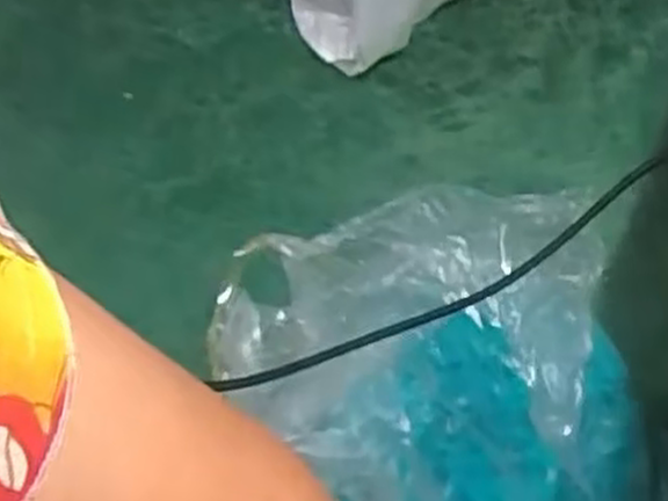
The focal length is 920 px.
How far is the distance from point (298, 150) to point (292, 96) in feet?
0.276

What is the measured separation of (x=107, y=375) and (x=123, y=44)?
4.395ft

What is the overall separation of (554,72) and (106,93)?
0.720 meters

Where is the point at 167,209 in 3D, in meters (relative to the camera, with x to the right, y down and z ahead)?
(-0.244, -0.064, 1.420)

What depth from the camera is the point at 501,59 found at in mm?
1440

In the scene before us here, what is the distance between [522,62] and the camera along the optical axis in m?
1.438

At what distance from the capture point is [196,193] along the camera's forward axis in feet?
4.608

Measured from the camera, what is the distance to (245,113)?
57.61 inches

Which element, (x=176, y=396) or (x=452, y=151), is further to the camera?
(x=452, y=151)

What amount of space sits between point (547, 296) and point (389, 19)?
0.795m

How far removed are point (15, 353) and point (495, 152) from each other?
3.961 ft

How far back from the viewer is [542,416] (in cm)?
75.1

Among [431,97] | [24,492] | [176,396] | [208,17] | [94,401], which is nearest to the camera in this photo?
[24,492]

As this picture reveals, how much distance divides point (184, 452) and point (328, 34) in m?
1.250

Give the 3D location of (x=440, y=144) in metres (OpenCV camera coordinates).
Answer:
(0.164, -0.164, 1.394)

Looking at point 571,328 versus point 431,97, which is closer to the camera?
point 571,328

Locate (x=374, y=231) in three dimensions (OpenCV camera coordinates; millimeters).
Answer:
(35, -17, 775)

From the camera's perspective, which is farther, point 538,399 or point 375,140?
point 375,140

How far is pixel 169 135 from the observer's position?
145.1cm

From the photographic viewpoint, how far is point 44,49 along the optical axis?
5.085 feet

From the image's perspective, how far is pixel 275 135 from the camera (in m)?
1.449

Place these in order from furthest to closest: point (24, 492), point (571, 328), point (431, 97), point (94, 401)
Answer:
point (431, 97) > point (571, 328) > point (94, 401) > point (24, 492)

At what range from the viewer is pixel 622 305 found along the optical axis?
126.8 centimetres
